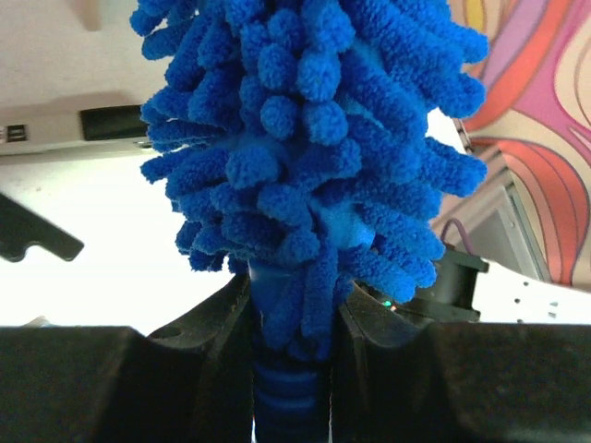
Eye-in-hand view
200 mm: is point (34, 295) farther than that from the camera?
Yes.
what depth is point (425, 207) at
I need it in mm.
Approx. 84 mm.
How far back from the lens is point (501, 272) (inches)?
Approx. 13.2 in.
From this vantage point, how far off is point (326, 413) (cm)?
Approx. 10.6 cm.
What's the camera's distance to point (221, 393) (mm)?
Approx. 61 mm.
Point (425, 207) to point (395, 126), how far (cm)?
Approx. 2.0 cm.
